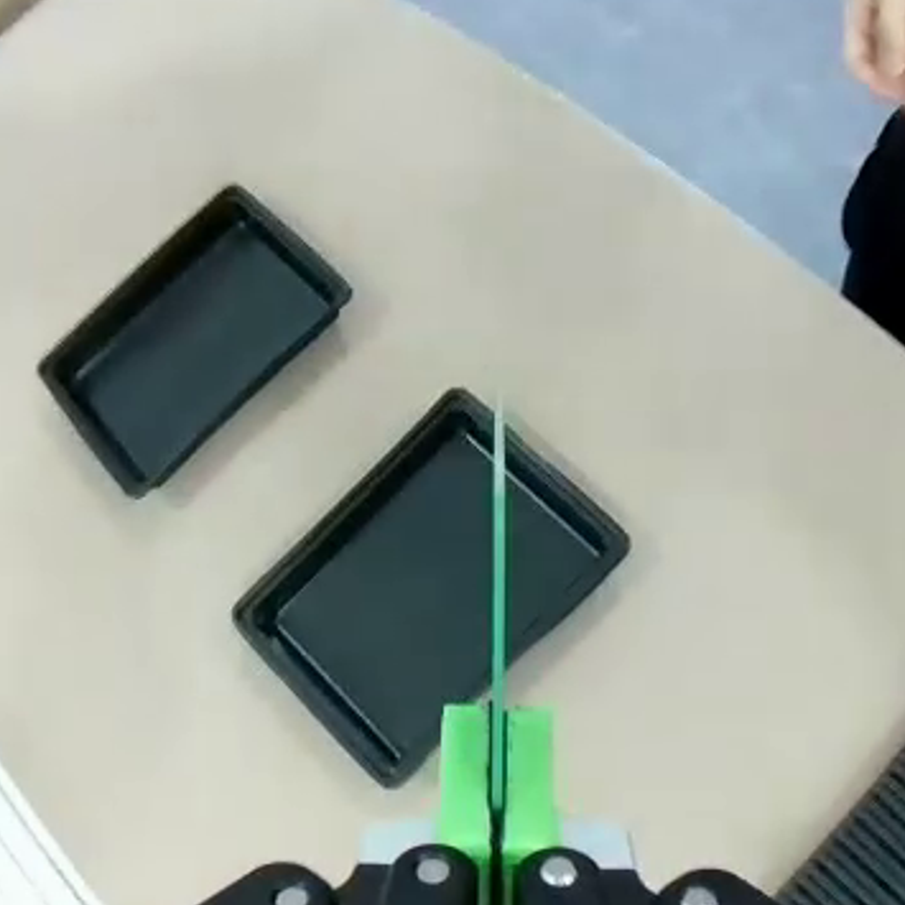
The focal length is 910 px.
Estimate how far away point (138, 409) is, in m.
0.584
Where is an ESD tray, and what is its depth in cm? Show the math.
Position in the image: (235, 294)
Edges: (85, 437), (297, 234)
Size in pixels = √((297 - 85)² + (437 - 234)²) = 294 px
Real size ≈ 19.1 cm
Depth = focal length · real size / size in pixels = 910 · 19.1 / 294 = 59.1 cm
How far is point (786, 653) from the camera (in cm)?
49.2
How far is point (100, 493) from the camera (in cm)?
57.3
